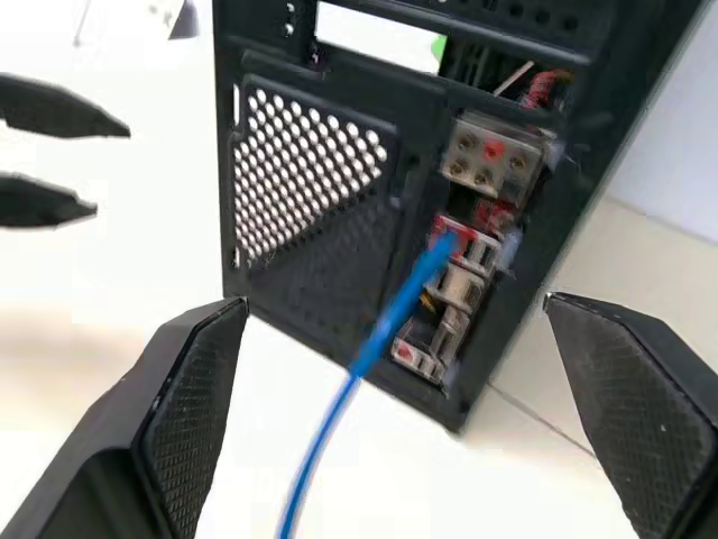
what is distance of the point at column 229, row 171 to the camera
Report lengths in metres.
Roughly 0.248 metres from the viewpoint.
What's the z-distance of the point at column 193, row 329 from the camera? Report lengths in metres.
The depth is 0.078 metres.
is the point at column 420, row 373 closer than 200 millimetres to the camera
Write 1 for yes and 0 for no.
0
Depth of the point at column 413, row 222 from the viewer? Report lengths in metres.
Depth: 0.207 metres.
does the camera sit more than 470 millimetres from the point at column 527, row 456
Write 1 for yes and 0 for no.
0
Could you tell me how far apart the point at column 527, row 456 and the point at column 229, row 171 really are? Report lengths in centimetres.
Roughly 23.9 centimetres in a straight line.
